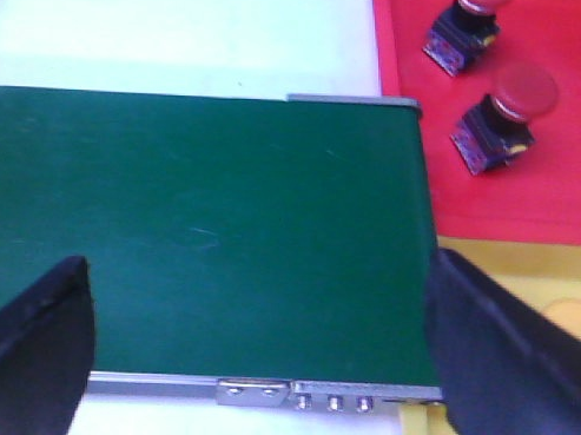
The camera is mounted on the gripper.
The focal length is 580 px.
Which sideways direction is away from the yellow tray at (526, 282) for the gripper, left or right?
left
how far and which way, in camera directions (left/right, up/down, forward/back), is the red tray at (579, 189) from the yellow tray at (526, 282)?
right: 2.1 inches, up: 2.1 inches, forward: 1.4 inches
